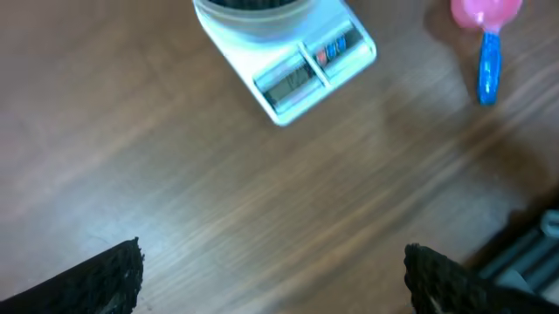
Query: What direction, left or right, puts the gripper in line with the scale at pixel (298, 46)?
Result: right
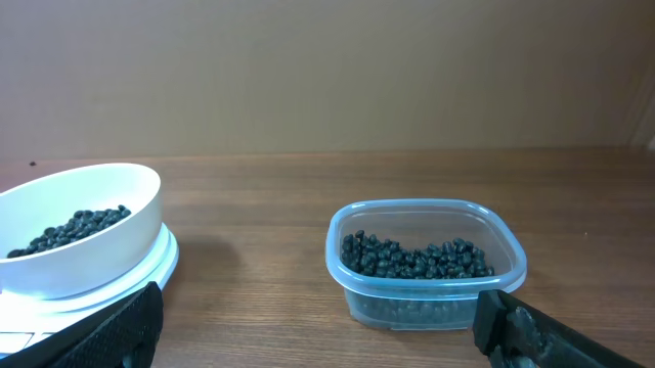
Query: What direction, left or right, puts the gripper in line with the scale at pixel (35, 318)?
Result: left
